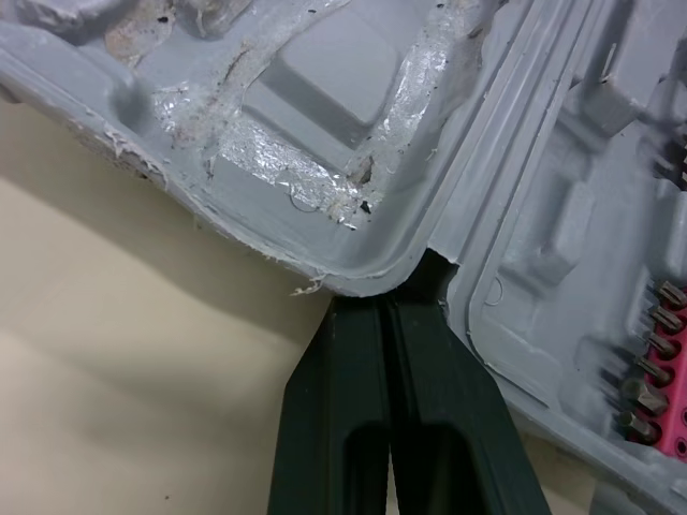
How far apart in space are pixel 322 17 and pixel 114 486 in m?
0.12

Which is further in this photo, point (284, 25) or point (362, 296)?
point (284, 25)

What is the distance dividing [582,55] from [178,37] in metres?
0.11

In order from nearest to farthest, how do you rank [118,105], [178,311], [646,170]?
[118,105]
[178,311]
[646,170]

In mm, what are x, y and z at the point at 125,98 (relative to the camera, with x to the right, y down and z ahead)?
(-38, -29, 74)

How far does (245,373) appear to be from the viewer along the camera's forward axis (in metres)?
0.10

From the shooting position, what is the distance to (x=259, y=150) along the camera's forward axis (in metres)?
0.09

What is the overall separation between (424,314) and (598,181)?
3.38 inches

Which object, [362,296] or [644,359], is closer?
[362,296]

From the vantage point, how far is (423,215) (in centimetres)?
8.6

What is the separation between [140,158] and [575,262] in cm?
10.0

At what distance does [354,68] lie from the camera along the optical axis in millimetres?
103

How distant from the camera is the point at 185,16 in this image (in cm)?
9.2

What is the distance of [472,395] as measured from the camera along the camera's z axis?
0.203 ft

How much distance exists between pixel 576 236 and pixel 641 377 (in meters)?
0.05

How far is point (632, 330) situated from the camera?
0.385 feet

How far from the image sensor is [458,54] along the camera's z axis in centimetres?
11.5

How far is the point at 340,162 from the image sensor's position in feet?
0.33

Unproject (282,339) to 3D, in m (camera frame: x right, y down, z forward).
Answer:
(-0.015, 0.020, 0.105)

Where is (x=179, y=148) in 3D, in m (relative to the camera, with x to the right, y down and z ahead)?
(-0.033, -0.023, 0.086)

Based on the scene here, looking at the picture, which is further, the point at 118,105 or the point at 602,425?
the point at 602,425

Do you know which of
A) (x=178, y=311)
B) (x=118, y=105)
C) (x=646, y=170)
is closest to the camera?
(x=118, y=105)

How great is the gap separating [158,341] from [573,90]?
0.13 m
